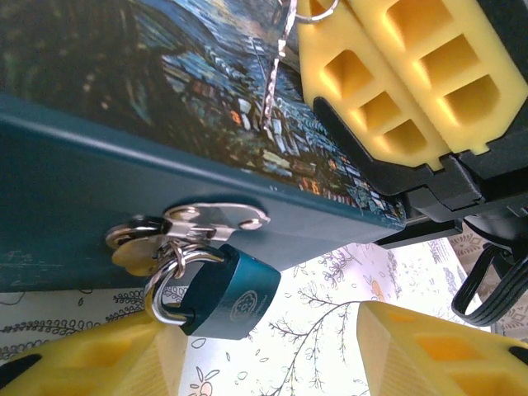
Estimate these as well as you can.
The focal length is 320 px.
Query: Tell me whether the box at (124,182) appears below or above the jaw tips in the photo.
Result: Above
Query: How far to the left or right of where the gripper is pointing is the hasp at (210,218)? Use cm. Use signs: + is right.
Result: -1.2
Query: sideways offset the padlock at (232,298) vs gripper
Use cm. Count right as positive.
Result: -1.0
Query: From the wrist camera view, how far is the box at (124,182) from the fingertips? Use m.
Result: 0.064
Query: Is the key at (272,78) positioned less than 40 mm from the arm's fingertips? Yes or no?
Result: No
